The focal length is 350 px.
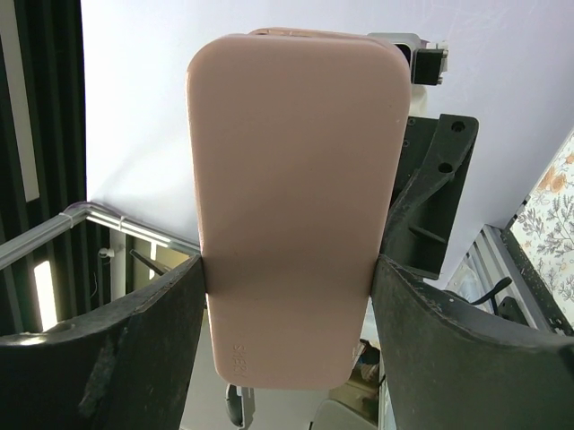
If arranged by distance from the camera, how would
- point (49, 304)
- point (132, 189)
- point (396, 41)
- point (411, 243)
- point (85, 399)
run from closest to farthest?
1. point (85, 399)
2. point (411, 243)
3. point (396, 41)
4. point (132, 189)
5. point (49, 304)

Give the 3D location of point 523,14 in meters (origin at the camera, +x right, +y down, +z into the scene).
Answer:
(0.357, -0.313, 0.533)

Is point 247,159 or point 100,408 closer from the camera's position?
point 100,408

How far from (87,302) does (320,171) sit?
322.6cm

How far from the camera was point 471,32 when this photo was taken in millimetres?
559

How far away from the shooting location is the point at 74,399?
0.197 feet

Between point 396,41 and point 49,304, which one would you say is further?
point 49,304

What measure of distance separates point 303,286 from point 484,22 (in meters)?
0.610

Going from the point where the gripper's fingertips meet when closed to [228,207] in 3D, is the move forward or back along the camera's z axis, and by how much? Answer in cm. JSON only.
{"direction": "back", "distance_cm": 2.6}

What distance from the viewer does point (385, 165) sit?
0.378ft

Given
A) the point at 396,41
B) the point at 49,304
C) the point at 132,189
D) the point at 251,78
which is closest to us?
the point at 251,78

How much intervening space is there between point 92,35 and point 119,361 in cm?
86.3

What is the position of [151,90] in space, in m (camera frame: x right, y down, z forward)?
(-0.301, -0.276, 0.752)

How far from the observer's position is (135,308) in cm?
8.7

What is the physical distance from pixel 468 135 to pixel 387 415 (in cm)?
87.2

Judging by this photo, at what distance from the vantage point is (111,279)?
307.1cm

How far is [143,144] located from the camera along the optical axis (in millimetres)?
818

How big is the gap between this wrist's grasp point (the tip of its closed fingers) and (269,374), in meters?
0.056

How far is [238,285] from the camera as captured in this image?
13.9 centimetres

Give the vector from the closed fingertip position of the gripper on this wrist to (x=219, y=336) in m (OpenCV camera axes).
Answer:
(-0.030, 0.033, 0.006)

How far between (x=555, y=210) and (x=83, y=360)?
59.9 centimetres

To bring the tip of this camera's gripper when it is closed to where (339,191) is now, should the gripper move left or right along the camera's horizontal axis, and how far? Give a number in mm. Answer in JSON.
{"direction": "right", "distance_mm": 18}

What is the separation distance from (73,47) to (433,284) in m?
2.244

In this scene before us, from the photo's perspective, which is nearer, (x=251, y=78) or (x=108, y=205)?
(x=251, y=78)

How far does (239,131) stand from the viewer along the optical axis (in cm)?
11.1

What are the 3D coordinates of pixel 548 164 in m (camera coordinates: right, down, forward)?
(0.457, -0.097, 0.615)

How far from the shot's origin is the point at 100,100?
2.608 feet
